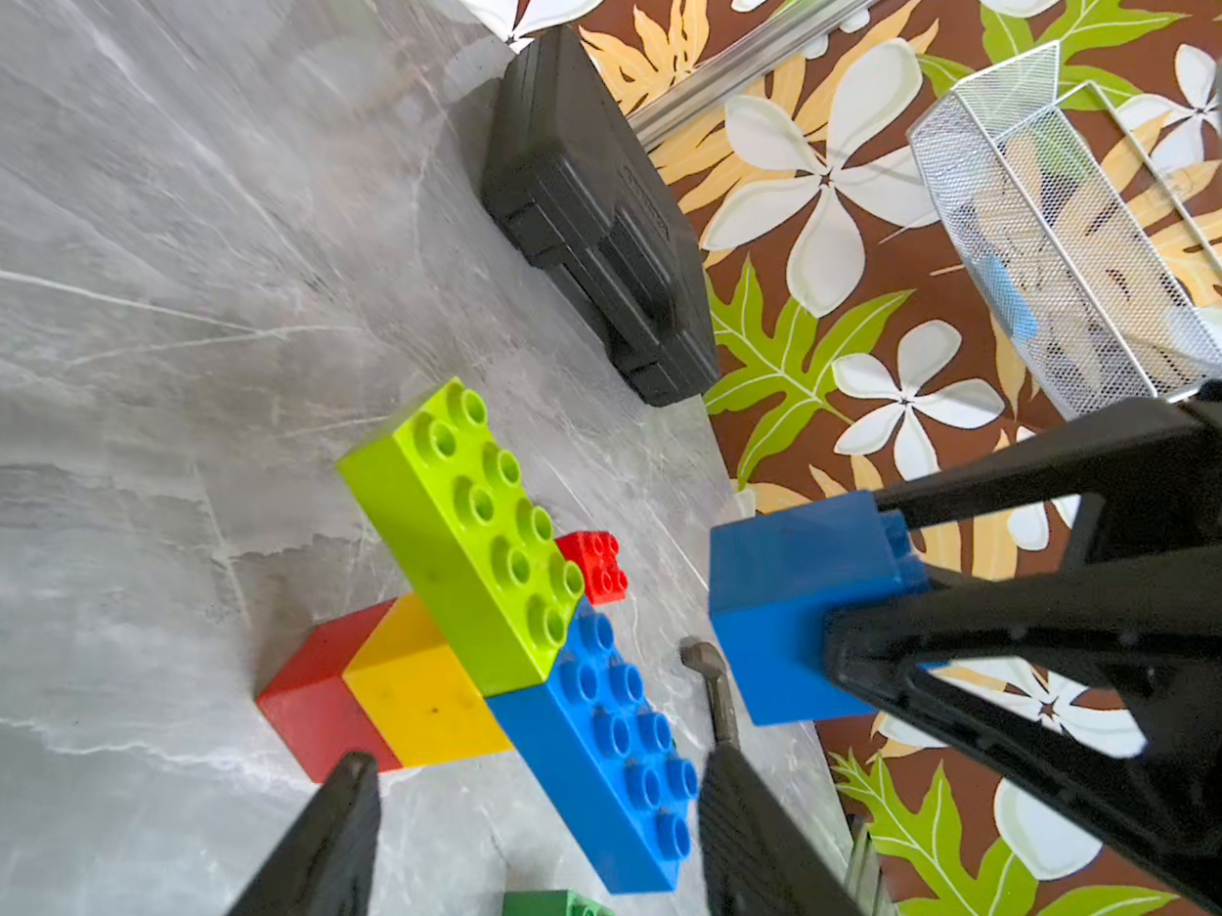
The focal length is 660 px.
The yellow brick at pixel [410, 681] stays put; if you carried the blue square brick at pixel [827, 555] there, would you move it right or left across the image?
left
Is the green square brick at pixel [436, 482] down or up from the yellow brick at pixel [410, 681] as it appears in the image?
up
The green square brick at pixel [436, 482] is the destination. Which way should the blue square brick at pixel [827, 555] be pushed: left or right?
left
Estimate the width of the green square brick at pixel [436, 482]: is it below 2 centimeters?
no
